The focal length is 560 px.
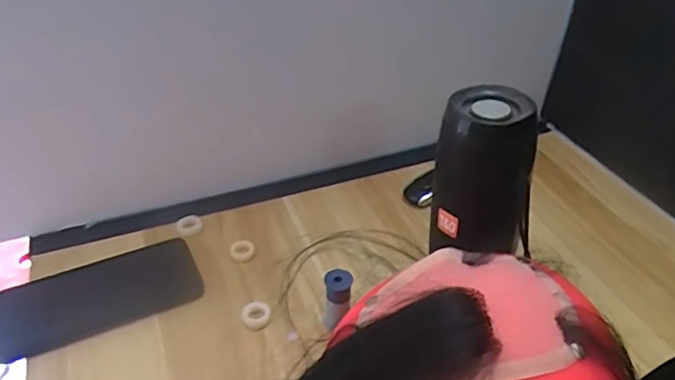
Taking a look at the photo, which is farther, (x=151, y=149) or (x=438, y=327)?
(x=151, y=149)

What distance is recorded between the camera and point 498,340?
296mm

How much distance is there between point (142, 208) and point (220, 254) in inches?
4.27

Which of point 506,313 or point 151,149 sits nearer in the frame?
point 506,313

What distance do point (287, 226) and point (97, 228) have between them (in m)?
0.189

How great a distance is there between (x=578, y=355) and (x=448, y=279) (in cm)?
8.0

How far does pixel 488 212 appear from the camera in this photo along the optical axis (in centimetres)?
39.4

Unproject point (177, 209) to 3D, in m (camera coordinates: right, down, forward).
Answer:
(-0.164, 0.020, 0.572)

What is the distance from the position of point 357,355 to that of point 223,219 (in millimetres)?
286

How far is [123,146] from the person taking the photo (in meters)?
0.422

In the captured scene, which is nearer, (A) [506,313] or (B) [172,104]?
(A) [506,313]

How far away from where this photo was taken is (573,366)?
0.979 feet

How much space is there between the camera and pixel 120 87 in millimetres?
335

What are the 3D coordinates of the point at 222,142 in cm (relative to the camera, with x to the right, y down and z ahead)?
(-9.9, -4.0, 47.6)

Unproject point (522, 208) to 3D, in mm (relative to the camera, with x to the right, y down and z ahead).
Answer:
(131, 13, 393)

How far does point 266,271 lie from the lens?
19.95 inches

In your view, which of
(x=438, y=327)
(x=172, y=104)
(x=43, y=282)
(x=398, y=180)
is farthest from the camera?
(x=398, y=180)

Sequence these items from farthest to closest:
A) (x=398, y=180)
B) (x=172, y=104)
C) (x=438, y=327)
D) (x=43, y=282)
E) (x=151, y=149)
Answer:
(x=398, y=180) > (x=43, y=282) > (x=151, y=149) > (x=172, y=104) > (x=438, y=327)

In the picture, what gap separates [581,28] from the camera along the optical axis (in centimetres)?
61.9

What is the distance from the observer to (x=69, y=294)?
1.575 ft

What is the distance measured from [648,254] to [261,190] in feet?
1.273

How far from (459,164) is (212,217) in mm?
276

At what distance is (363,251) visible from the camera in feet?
1.742
